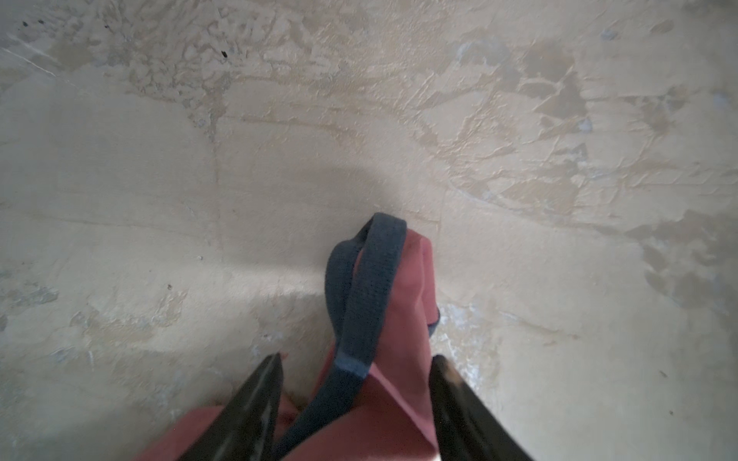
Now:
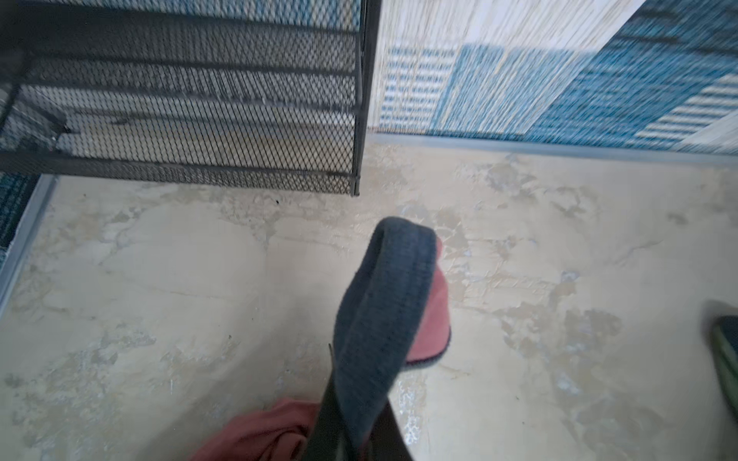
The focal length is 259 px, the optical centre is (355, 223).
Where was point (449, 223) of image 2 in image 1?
[551, 69]
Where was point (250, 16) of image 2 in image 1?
out of view
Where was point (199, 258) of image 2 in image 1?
[104, 162]
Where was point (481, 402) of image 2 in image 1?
[595, 381]
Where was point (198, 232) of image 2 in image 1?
[98, 118]
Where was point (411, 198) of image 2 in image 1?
[473, 27]
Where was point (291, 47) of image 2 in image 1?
out of view
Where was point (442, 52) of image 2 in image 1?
out of view
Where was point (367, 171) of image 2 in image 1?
out of view
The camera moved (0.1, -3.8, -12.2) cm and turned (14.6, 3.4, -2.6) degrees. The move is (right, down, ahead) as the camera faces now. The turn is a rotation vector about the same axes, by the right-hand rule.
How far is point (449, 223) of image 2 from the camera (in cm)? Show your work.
In image 1: (551, 69)
Lens distortion: small, but non-square pixels can throw off triangulation
Estimated depth: about 29.9 cm
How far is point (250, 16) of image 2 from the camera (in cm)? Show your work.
In image 1: out of view, so can't triangulate
Estimated depth: about 22.1 cm
